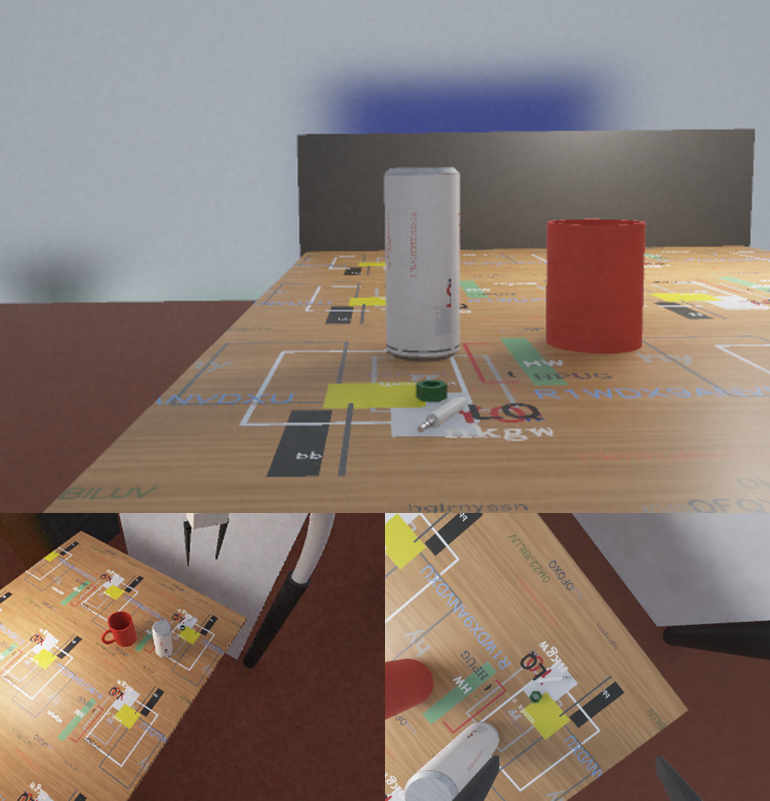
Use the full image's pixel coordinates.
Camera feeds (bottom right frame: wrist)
remaining fingertip advance to the nut: 22.9 cm.
TCP line-up move for the can: Left by 12.9 cm, down by 7.8 cm.
the nut horizontal offset from tool tip: Left by 6.1 cm.
range to the plug: 34.5 cm.
the plug horizontal side vs hand: Left.
